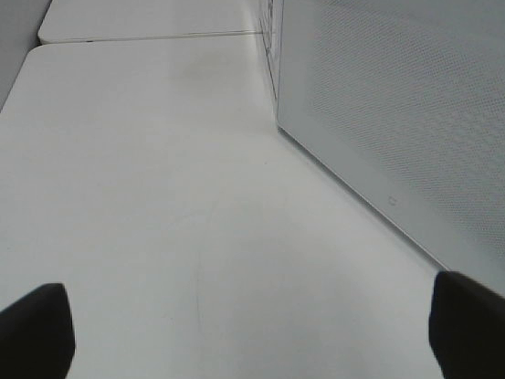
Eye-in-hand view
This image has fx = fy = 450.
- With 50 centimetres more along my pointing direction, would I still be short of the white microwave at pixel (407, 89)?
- no
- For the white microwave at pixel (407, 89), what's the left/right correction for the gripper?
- 0.131 metres right
